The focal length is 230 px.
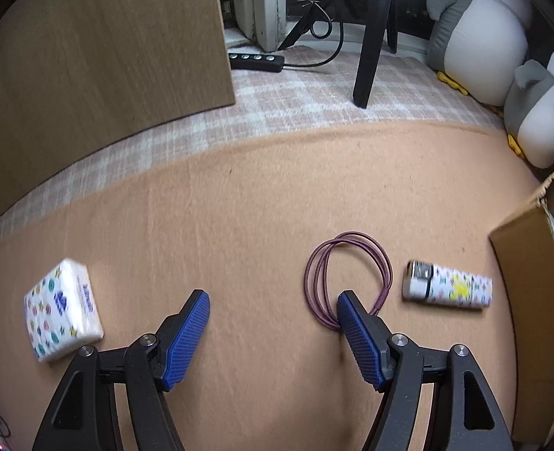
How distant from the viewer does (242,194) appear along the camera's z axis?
0.156 m

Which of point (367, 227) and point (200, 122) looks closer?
point (367, 227)

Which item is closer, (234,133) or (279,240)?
(279,240)

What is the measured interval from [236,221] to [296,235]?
40 millimetres

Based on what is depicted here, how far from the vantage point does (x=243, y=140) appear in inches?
6.84

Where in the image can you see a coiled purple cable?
(346, 272)

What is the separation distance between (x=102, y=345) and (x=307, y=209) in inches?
7.08

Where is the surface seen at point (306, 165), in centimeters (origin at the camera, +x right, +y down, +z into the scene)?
(2.2, -4.4, 16.4)

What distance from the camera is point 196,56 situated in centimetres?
14.5

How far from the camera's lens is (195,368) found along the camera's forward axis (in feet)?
0.374

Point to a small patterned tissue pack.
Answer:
[64,310]

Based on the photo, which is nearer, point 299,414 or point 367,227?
point 299,414

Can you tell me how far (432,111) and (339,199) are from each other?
191mm

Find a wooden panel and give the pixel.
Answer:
[95, 63]

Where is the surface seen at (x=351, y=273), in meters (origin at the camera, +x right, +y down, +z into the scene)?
(0.046, 0.029, 0.135)

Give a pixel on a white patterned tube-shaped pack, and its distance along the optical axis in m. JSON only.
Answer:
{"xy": [447, 285], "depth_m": 0.117}

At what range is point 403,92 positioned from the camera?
213 mm

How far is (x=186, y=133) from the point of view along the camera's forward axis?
183mm

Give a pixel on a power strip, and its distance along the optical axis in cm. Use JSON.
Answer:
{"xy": [256, 61], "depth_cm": 21.3}

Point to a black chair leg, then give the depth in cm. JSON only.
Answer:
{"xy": [370, 51], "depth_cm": 15.9}

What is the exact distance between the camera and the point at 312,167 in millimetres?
164

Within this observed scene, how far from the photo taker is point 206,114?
0.192 metres

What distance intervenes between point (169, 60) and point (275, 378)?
0.244 m
